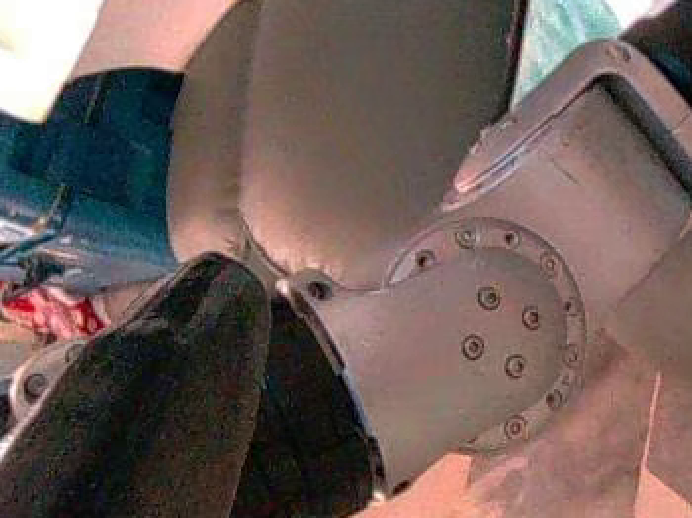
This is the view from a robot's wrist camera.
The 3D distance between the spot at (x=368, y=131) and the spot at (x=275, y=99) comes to 0.105 m.
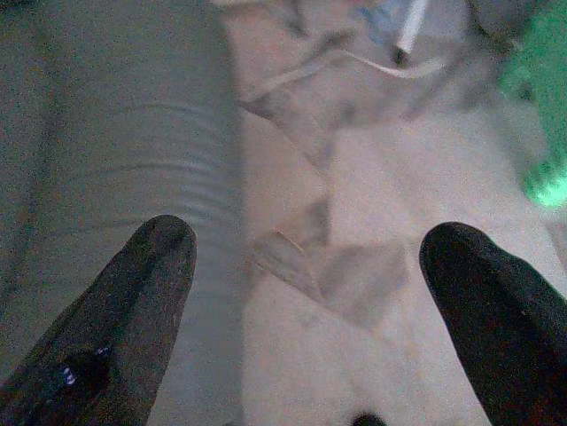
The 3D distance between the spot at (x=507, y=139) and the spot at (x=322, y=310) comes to 0.537 m.
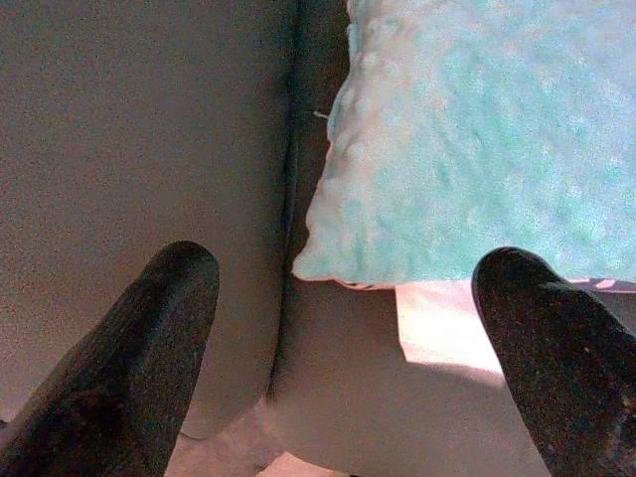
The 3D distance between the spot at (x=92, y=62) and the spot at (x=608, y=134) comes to 0.208 m.
